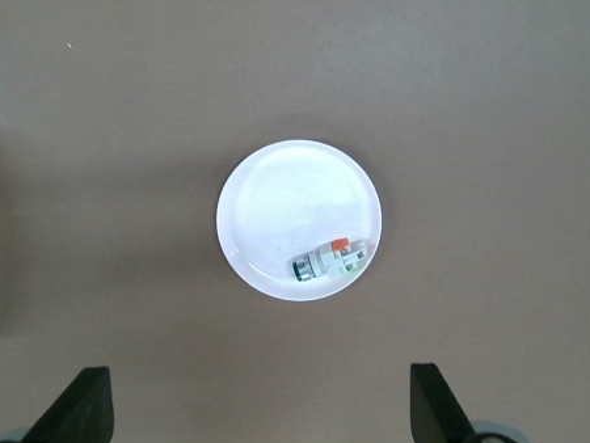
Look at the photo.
The side-to-side move that centers the gripper on the pink plate at pixel (291, 201) is 1.2 centimeters right.
